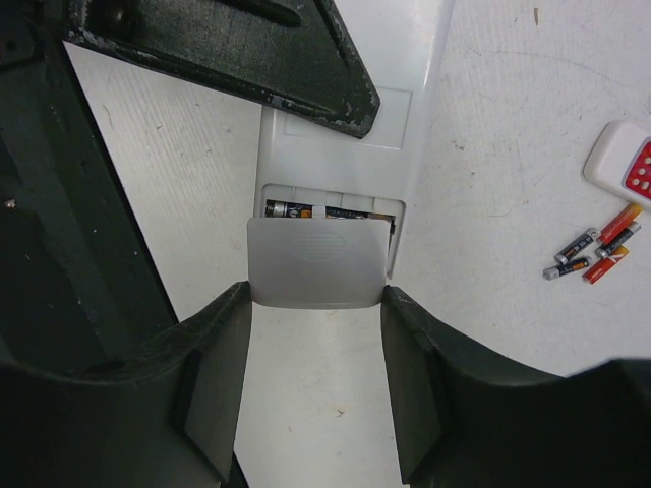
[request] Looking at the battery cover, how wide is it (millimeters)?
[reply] 33 millimetres.
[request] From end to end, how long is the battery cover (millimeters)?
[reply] 48 millimetres.
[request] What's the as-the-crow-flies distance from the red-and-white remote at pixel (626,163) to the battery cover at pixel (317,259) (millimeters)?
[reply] 325 millimetres.
